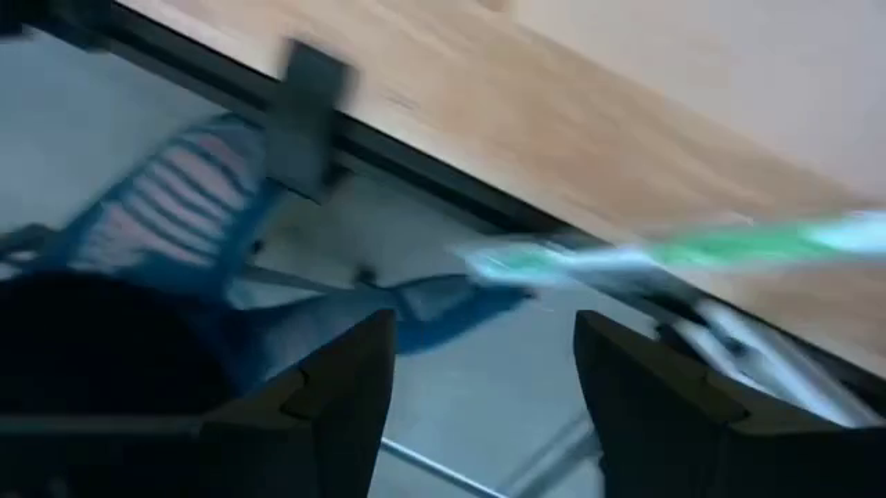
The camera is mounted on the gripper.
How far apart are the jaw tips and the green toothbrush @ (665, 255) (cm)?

Around 9.0cm, I'd say.

